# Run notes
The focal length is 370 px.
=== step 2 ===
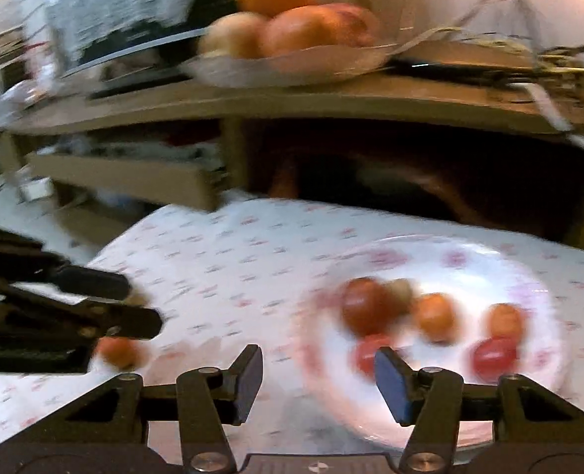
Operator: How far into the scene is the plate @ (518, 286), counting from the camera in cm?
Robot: 22.9 cm
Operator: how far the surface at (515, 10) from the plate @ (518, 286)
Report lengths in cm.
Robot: 55.0 cm
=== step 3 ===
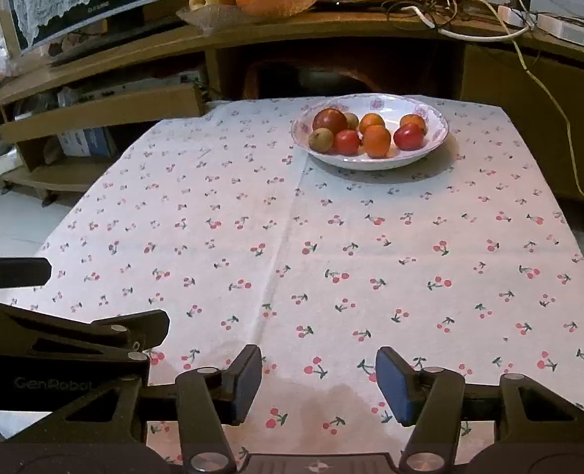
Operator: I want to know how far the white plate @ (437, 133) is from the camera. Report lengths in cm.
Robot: 38.8 cm
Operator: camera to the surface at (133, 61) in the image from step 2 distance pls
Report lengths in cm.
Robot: 88.3 cm
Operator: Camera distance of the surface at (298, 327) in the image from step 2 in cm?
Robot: 23.1 cm
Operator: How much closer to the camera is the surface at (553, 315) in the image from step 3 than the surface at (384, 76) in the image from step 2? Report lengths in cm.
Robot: 16.5 cm
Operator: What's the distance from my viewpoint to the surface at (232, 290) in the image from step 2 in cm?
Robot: 31.6 cm
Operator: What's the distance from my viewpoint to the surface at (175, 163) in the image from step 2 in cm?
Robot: 44.9 cm
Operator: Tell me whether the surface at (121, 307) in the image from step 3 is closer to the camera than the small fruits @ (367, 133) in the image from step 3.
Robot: Yes
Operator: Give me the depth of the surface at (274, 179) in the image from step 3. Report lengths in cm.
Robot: 40.4 cm
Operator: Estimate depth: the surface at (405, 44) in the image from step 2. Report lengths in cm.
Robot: 41.4 cm
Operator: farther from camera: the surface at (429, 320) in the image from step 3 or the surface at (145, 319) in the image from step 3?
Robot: The surface at (429, 320) in the image from step 3
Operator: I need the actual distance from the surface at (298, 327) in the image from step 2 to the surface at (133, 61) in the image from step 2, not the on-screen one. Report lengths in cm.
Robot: 96.9 cm
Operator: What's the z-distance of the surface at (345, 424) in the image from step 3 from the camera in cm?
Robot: 19.4 cm
